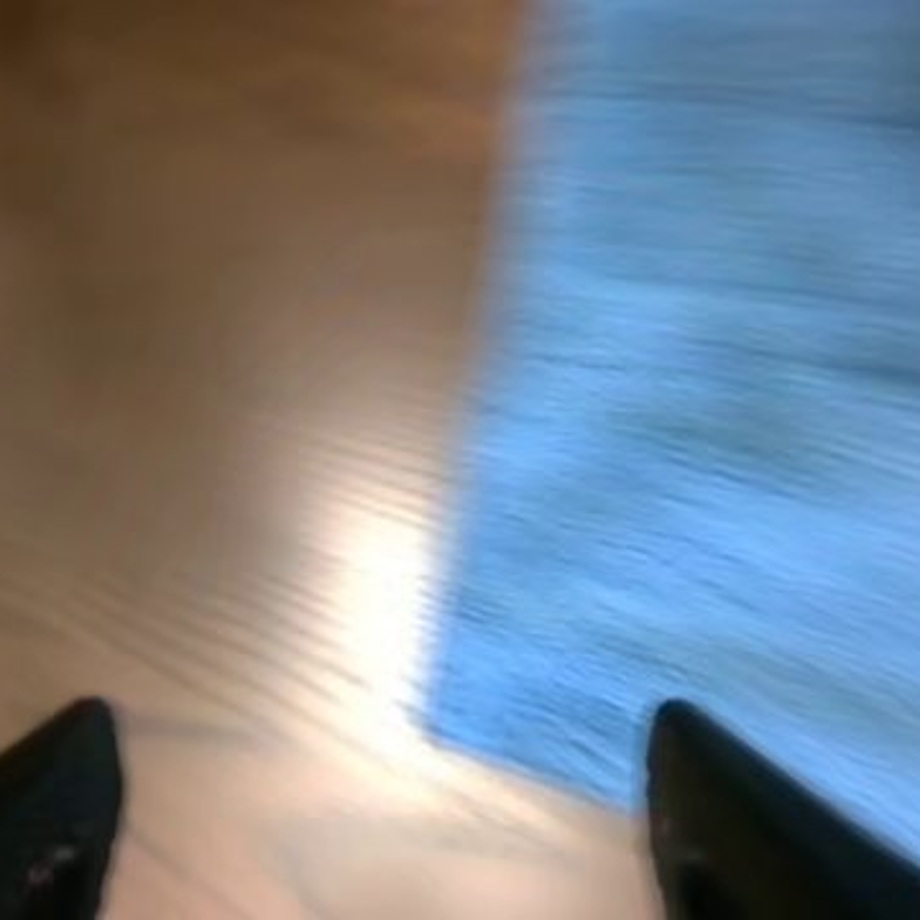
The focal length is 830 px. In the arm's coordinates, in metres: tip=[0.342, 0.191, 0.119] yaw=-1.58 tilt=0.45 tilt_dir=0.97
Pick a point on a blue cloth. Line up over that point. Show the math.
Blue cloth: pixel (831, 509)
Going straight down, the gripper lands at: (566, 508)
Offset right in the image ≈ 0.061 m
Offset up in the image ≈ 0.006 m
Image right, in the arm's axes = (cos(yaw), sin(yaw)) = (cos(-1.58), sin(-1.58)) = (-0.009, -1.000)
Image up, in the arm's axes = (-sin(yaw), cos(yaw)) = (1.000, -0.009)
Move = offset right × image right + offset up × image up = 0.061 × (-0.009, -1.000) + 0.006 × (1.000, -0.009) = (0.005, -0.061) m
Goal = tip + move = (0.342, 0.191) + (0.005, -0.061) = (0.347, 0.130) m
Length of the move = √(0.005² + (-0.061)²) = 0.061 m
Already lined up (within 0.02 m)? 0.061 ≥ 0.02, so no
